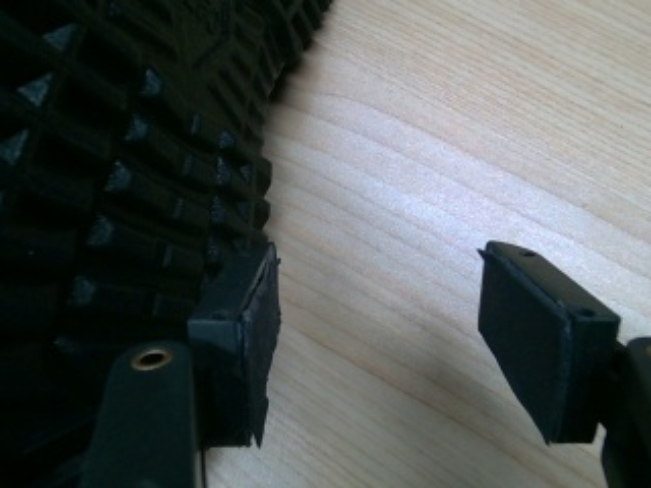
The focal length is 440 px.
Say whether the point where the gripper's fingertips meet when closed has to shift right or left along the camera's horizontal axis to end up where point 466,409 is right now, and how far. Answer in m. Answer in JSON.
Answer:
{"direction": "right", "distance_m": 0.025}

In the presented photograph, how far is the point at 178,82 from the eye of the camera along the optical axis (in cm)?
9.4

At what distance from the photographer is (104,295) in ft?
0.26

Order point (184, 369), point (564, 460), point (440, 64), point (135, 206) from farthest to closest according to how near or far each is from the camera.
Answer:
1. point (440, 64)
2. point (564, 460)
3. point (135, 206)
4. point (184, 369)

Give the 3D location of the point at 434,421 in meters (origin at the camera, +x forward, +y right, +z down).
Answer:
(0.118, 0.029, 0.048)

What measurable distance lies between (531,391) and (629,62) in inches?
5.09

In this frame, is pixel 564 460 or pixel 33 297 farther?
pixel 564 460

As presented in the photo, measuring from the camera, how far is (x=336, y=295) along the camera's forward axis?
0.433 feet

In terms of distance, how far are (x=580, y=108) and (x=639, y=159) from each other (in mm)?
24

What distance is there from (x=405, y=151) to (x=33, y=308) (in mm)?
111

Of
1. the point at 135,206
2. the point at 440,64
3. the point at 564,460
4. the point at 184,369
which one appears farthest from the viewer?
the point at 440,64

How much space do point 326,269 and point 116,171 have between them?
0.07m

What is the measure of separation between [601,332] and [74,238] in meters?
0.08

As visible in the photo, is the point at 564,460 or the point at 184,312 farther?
the point at 564,460

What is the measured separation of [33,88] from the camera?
65 millimetres

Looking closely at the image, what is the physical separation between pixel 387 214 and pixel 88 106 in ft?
0.29

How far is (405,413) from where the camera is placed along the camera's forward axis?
4.71 inches

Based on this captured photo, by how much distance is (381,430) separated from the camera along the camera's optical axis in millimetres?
119

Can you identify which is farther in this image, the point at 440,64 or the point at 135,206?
the point at 440,64

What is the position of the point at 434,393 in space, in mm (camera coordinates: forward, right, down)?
(120, 30, 41)

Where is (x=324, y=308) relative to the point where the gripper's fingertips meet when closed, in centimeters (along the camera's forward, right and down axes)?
(1.9, -1.4, 1.2)

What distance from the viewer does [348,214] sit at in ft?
0.46

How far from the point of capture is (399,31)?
0.519 ft

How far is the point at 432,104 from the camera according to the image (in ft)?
0.48

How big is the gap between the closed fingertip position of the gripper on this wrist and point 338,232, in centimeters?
2.9

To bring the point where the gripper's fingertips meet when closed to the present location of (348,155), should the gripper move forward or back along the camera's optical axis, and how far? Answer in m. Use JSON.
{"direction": "forward", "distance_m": 0.033}

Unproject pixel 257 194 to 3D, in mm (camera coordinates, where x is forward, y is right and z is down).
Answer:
(122, -18, -14)
